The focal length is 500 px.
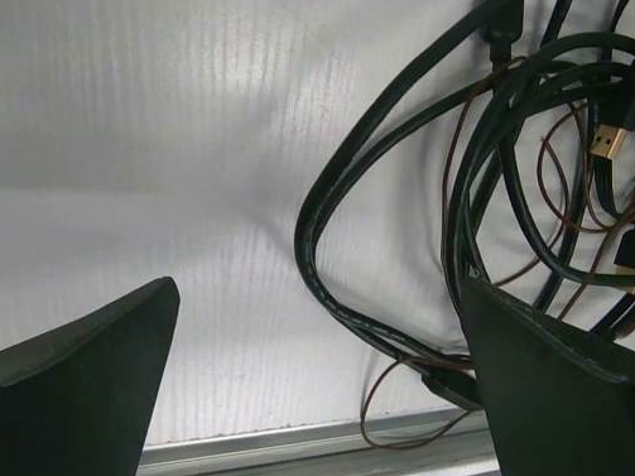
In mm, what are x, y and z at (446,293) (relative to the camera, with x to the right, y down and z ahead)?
(58, 26, 226)

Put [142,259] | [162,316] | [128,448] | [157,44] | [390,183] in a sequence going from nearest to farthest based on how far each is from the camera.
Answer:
[128,448] → [162,316] → [157,44] → [142,259] → [390,183]

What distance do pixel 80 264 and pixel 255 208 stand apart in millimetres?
65

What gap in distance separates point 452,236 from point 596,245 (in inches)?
4.01

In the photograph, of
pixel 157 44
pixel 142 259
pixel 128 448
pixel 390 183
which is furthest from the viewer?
pixel 390 183

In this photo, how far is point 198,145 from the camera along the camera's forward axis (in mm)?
172

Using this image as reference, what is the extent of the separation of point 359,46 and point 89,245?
0.393ft

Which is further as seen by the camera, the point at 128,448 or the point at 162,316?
the point at 162,316

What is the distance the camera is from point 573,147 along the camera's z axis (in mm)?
220

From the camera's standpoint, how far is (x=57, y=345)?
9.2cm

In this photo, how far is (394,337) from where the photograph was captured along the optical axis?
211 mm

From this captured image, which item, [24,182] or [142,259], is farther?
[142,259]

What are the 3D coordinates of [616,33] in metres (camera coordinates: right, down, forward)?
(0.115, -0.079, 0.187)

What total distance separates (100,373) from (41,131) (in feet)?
0.307

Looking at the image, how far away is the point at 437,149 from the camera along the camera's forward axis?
0.660ft

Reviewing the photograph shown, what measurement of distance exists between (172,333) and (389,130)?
0.110 m

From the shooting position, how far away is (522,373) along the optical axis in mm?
105

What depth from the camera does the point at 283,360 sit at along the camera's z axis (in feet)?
0.697

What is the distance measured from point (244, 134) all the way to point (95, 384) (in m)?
0.103

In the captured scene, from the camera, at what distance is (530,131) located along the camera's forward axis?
21.2 cm

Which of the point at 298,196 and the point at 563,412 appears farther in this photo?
the point at 298,196

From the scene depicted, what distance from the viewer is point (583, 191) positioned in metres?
0.228

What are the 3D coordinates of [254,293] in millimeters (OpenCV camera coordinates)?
(-26, 23, 197)
